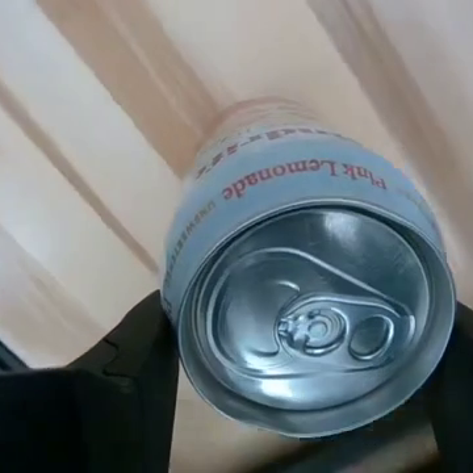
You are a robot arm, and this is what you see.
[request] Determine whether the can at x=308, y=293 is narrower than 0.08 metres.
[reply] yes
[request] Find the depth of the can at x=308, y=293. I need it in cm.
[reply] 8 centimetres
